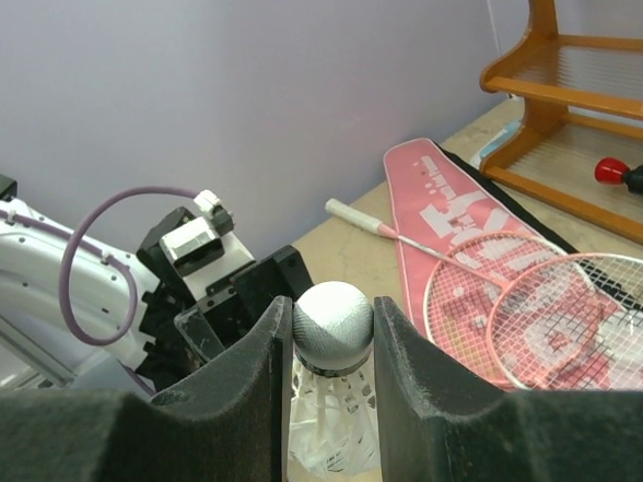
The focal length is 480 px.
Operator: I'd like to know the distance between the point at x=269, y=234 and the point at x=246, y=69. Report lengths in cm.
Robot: Estimated: 30.0cm.
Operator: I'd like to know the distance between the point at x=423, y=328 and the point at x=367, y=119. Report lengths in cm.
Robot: Estimated: 45.4cm.
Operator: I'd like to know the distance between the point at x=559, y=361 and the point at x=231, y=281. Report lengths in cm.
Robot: Estimated: 34.2cm.
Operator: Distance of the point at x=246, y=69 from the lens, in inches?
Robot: Roughly 30.6in.
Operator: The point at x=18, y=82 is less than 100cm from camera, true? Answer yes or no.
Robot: yes
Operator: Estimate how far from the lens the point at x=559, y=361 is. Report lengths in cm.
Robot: About 47.5cm.
